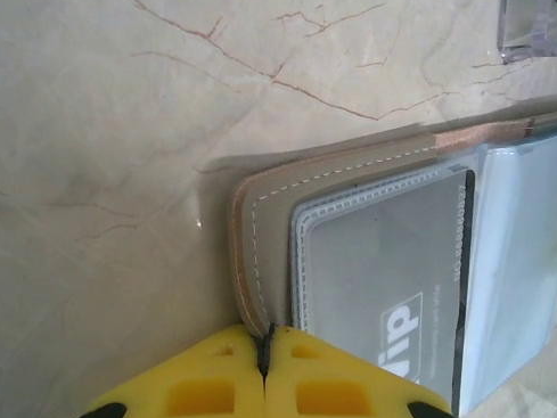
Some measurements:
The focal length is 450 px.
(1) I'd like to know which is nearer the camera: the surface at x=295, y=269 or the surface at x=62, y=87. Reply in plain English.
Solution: Between the surface at x=295, y=269 and the surface at x=62, y=87, the one more in the foreground is the surface at x=62, y=87.
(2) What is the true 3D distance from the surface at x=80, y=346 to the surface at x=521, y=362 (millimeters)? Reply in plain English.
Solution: A string stretched from the surface at x=80, y=346 to the surface at x=521, y=362 would measure 169mm.
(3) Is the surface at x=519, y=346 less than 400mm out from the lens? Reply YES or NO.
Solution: YES
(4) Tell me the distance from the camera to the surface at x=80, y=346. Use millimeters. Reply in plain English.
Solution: In camera coordinates, the surface at x=80, y=346 has a depth of 74mm.
